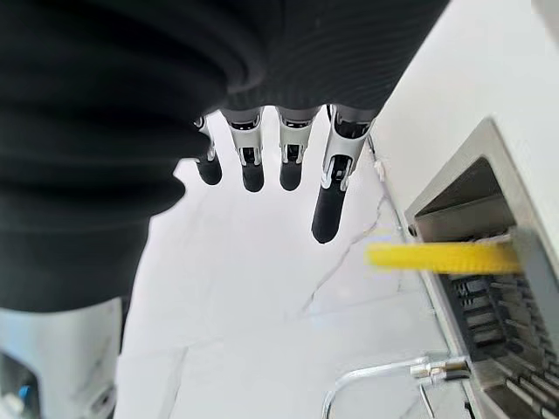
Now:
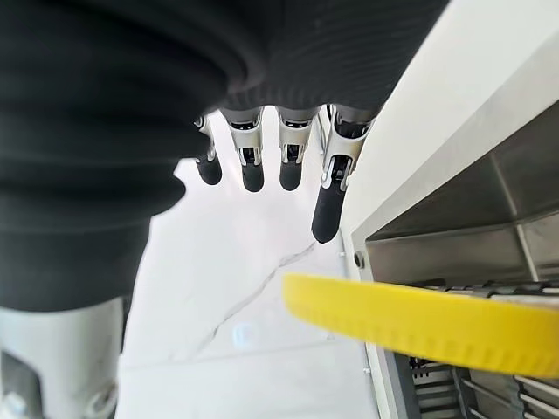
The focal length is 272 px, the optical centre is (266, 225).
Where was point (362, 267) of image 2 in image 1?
[415, 236]
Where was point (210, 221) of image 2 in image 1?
[293, 218]
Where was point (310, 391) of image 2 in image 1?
[390, 331]
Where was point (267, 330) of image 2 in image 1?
[350, 291]
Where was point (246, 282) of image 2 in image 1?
[328, 258]
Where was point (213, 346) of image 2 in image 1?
[312, 306]
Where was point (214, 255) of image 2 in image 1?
[301, 242]
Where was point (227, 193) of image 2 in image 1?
[302, 195]
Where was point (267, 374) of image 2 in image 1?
[355, 322]
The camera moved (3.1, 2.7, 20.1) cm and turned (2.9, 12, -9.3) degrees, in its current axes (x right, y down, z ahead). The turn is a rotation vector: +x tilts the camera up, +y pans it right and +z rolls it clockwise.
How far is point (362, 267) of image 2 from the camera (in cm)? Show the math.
In image 1: (415, 236)
Lens distortion: small
With the camera's turn undone = (415, 236) rotated by (-2.9, -12, 9.3) degrees = (344, 266)
Parallax in x = 344 - 362 = -18 px
Pixels from centre = 344 - 266 = 78 px
Depth = (focal length * move right - pixels from centre * move ahead) / parallax = (272 * 3.1 - 78 * 20.1) / (-18) = (843.2 - 1567.8) / (-18) = -724.6 / (-18) = 40.3 cm
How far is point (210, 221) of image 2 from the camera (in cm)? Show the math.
In image 1: (293, 218)
Lens distortion: small
With the camera's turn undone = (293, 218) rotated by (-2.9, -12, 9.3) degrees = (236, 232)
Parallax in x = 236 - 210 = 26 px
Pixels from centre = 236 - 266 = -30 px
Depth = (focal length * move right - pixels from centre * move ahead) / parallax = (272 * 3.1 - (-30) * 20.1) / 26 = (843.2 - (-603)) / 26 = 1446.2 / 26 = 55.6 cm
